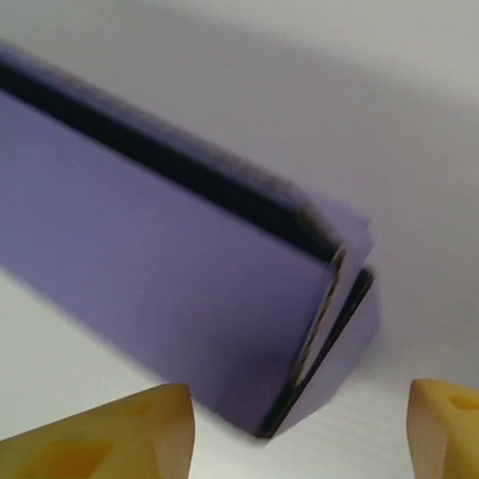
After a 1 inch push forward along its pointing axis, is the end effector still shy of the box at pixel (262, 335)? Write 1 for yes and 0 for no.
0
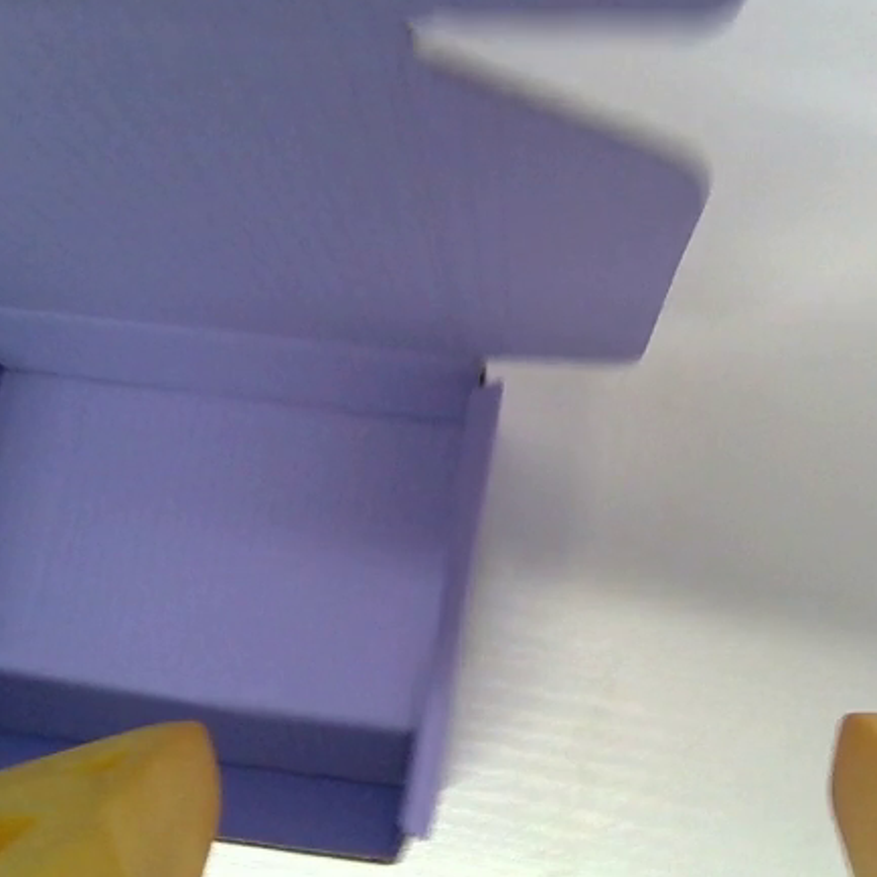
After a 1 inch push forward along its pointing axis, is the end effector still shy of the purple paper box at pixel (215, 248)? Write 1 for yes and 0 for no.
1
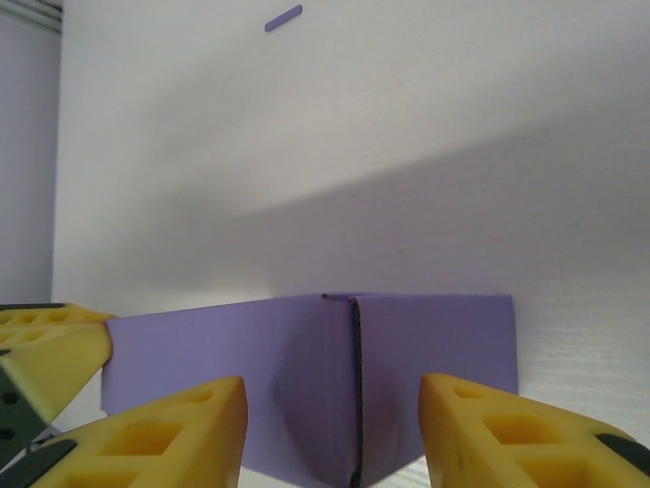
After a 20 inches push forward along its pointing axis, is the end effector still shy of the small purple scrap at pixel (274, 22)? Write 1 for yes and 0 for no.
0
